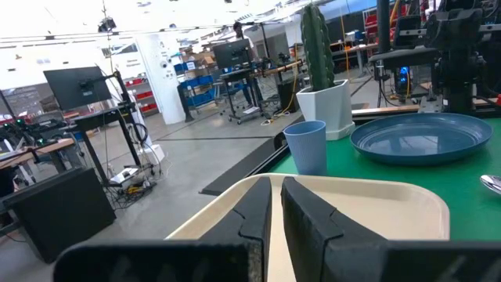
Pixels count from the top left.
> Which thirds line could the tray @ column 395, row 207 reach without crossing the centre of the frame: left or right?
Right
> Pushing the spoon @ column 486, row 179 rightward: does that bring it nearer the image centre?
No
> If a perception system reported the spoon @ column 486, row 179's side relative to the gripper in the camera view without error, which side would it report, right or left?
Right
